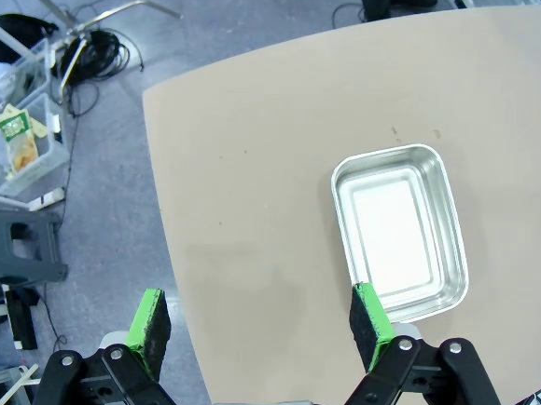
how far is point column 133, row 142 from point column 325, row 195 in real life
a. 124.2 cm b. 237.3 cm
a. 124.2 cm

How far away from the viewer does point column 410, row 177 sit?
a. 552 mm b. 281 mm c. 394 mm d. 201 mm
c. 394 mm

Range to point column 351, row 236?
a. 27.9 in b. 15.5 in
b. 15.5 in

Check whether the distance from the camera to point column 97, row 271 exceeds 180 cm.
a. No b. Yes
a. No

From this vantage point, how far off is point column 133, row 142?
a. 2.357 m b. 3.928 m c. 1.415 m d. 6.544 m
c. 1.415 m

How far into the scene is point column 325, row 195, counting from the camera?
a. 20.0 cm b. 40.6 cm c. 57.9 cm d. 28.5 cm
b. 40.6 cm

